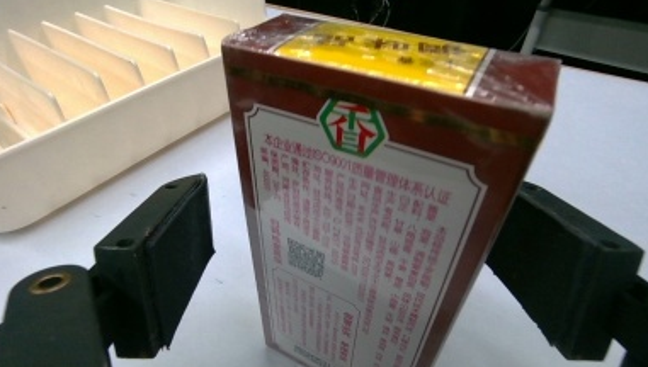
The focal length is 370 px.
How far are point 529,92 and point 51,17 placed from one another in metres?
0.329

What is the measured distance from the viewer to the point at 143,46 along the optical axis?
0.762 ft

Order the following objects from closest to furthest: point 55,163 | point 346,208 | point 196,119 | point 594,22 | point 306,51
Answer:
point 306,51 < point 346,208 < point 55,163 < point 196,119 < point 594,22

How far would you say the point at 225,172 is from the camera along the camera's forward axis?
227 millimetres

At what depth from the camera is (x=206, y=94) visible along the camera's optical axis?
245mm

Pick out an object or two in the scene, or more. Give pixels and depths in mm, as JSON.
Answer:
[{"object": "red box", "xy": [378, 201], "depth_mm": 82}]

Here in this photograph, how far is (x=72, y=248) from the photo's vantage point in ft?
0.596

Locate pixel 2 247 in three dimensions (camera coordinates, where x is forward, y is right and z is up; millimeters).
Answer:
(182, -164, -33)

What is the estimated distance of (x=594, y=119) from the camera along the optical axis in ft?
0.907

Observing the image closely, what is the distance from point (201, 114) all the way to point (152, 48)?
0.165ft

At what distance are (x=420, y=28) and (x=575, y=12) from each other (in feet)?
1.989

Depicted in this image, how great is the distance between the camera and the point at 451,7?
1636 millimetres

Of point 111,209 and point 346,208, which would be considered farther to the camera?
point 111,209

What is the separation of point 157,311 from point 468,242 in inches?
2.43

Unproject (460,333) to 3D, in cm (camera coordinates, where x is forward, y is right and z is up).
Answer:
(15.5, 5.6, -6.2)

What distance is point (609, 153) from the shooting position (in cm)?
24.6

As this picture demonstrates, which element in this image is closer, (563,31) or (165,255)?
(165,255)

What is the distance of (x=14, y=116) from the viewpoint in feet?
0.833
